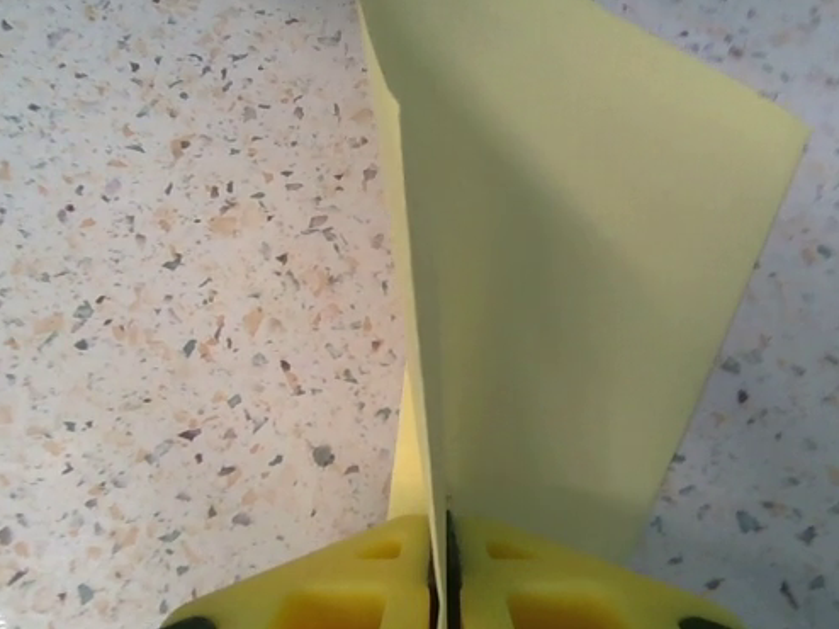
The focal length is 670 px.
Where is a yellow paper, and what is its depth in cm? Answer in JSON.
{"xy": [588, 184], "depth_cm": 13.0}
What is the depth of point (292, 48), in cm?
14.1
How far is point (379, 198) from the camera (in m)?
0.129
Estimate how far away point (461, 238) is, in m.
0.125
